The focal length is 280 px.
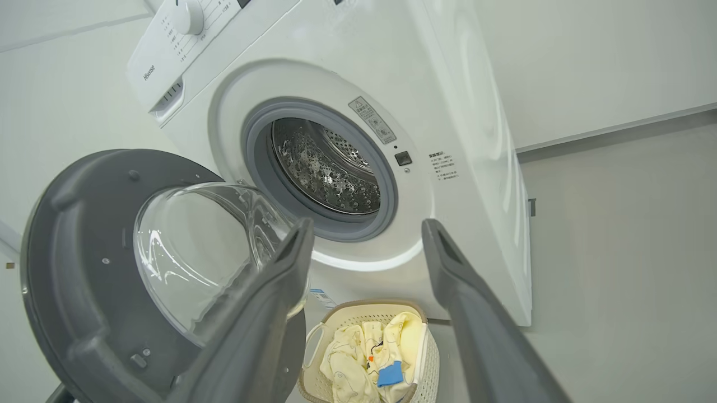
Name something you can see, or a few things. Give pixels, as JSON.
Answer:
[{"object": "door", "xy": [73, 268]}]

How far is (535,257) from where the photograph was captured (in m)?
0.670

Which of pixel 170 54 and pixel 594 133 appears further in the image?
pixel 594 133

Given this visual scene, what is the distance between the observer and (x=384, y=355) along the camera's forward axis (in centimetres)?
55.7

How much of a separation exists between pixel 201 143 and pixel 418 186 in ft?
1.376

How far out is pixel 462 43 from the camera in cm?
42.7

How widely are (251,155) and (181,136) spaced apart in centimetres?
14.9

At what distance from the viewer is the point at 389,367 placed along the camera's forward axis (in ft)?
1.706

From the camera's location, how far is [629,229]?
1.982 feet

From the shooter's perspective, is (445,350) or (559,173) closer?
(445,350)

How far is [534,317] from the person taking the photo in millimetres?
565

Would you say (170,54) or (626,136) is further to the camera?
(626,136)

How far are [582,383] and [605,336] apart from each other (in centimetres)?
9.9

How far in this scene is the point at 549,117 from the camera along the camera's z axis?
818mm

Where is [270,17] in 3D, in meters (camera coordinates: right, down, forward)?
(-0.103, -0.219, 0.334)

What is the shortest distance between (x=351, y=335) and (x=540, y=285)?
0.442 m

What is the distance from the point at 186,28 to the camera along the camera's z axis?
0.369m

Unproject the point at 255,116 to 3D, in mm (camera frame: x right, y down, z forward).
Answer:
(-164, -134, 458)
